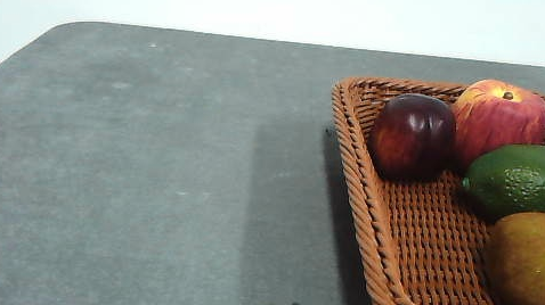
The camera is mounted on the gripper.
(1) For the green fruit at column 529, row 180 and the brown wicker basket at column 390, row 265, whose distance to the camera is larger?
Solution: the green fruit
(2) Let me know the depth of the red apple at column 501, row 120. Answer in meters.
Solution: about 0.366 m
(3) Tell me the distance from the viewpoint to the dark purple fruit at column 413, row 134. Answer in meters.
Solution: about 0.366 m
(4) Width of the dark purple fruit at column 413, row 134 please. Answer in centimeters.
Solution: about 6.0 cm
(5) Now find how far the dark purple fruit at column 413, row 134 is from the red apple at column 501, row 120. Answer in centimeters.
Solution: about 6.2 cm
